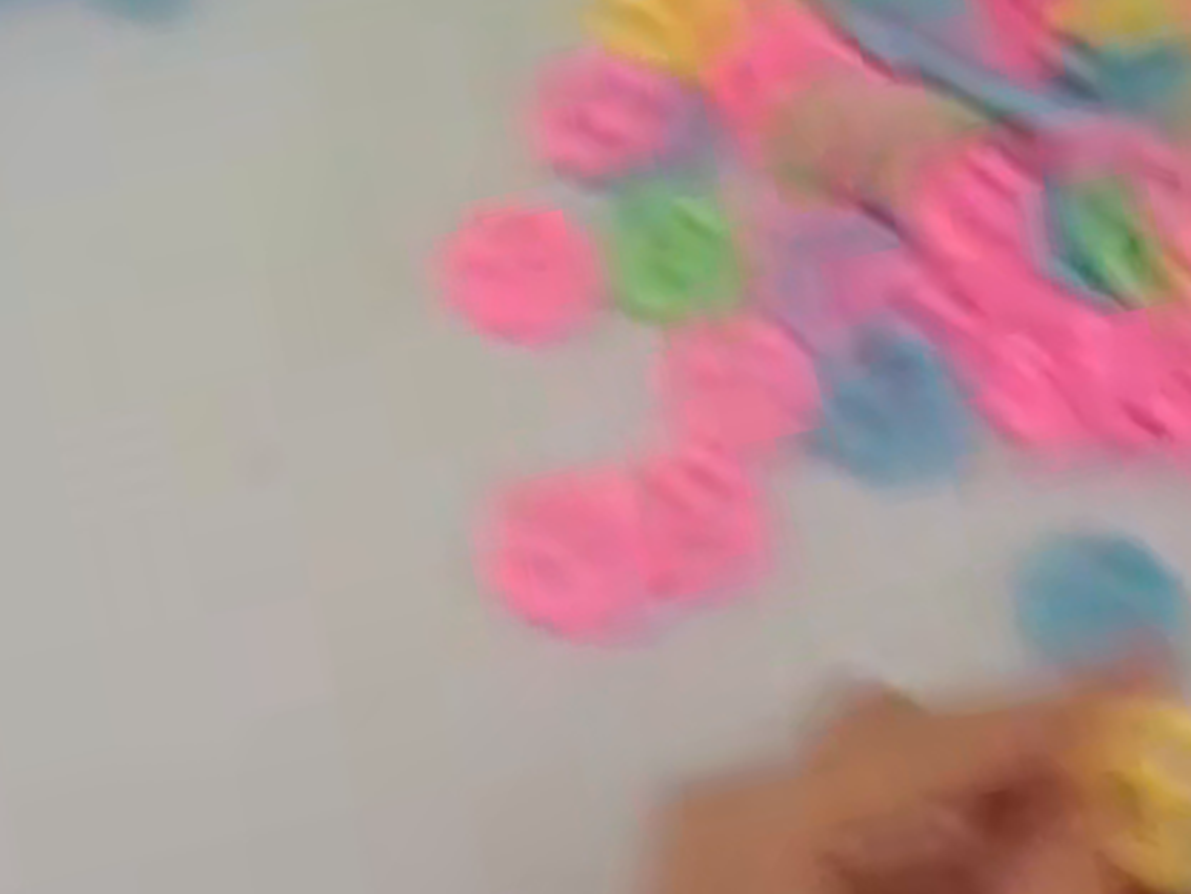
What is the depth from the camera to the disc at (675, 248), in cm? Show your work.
Edges: (673, 184), (673, 329)
Actual size parallel to the image plane ≈ 3.0 cm
Size in the image = 329 - 184 = 145 px
Focal length ≈ 2060 px
Depth = focal length * actual size / size in the image = 2060 * 3.0 / 145 = 42.6 cm
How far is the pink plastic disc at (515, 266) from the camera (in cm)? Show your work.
Edges: (444, 276), (606, 276)
Actual size parallel to the image plane ≈ 3.4 cm
Size in the image = 606 - 444 = 162 px
Depth = focal length * actual size / size in the image = 2060 * 3.4 / 162 = 43.2 cm
